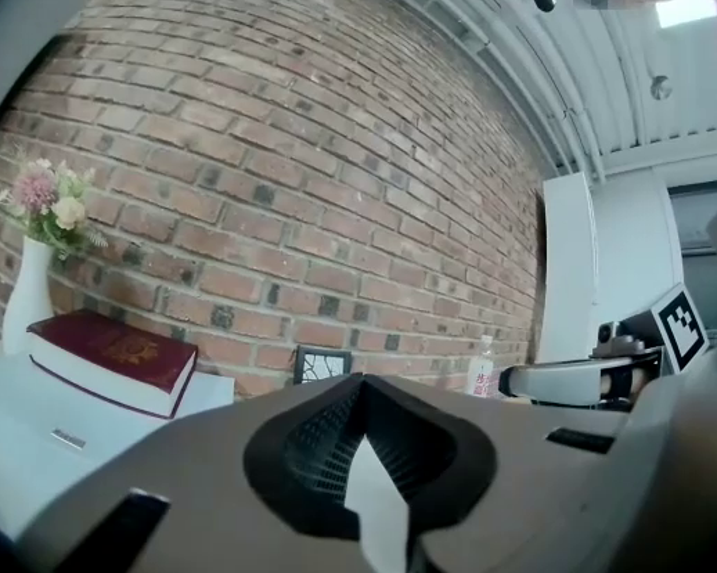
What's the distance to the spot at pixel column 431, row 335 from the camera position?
569 millimetres.

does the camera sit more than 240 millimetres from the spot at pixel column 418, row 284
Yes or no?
Yes.

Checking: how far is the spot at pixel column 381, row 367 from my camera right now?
496 millimetres.

